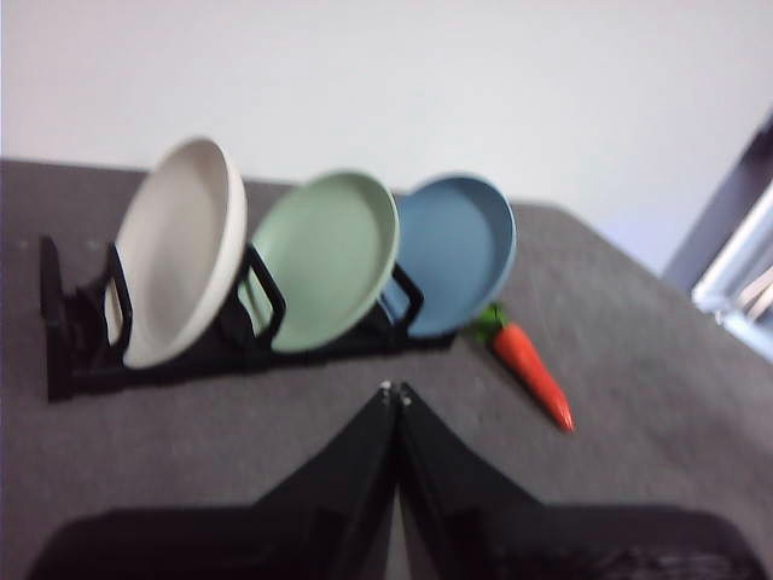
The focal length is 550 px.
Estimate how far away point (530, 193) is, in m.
1.199
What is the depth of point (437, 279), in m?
0.622
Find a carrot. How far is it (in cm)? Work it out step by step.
Location: (511, 344)
Opposite edges: (498, 330), (569, 411)
Size in pixels = sqrt((569 - 498)**2 + (411 - 330)**2) = 108 px
Real size ~ 12.0 cm
Depth = focal length * real size / size in pixels = 550 * 12.0 / 108 = 61.1 cm
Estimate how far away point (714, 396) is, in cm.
75.3
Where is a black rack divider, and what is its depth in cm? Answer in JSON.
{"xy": [85, 363], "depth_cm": 43.9}
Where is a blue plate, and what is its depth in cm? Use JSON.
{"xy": [457, 224], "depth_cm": 63.6}
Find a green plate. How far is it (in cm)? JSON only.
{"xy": [326, 241], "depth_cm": 56.8}
